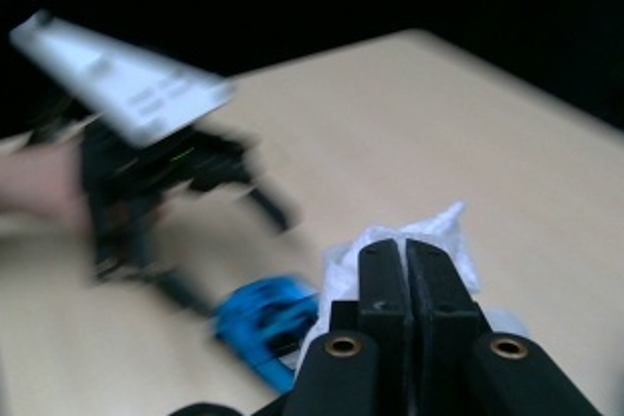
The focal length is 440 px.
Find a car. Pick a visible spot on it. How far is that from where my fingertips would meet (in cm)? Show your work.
Where the fingertips would meet: at (389, 276), depth ≈ 11.2 cm
Car: at (265, 320), depth ≈ 28.1 cm
Ahead = object depth − fingertip depth = 28.1 − 11.2 = 16.9 cm
Right of the fingertips ≈ -6.6 cm
Down from the fingertips ≈ 4.1 cm
Total distance = √(ahead² + right² + down²) = √(16.9² + (-6.6)² + 4.1²) = 18.6 cm
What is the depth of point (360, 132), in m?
0.475
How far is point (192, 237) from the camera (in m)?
0.361
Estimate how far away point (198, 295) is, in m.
0.253
